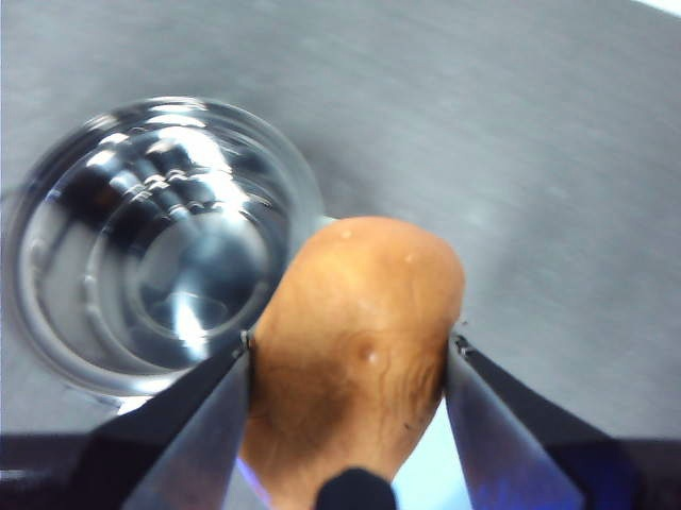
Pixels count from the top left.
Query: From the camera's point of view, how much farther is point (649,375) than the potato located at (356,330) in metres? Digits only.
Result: 0.333
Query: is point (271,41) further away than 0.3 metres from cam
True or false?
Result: True.
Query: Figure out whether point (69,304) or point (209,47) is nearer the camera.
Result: point (69,304)
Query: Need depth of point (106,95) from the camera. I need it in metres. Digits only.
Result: 0.550
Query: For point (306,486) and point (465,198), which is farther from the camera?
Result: point (465,198)
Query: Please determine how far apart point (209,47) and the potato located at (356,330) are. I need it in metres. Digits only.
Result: 0.551
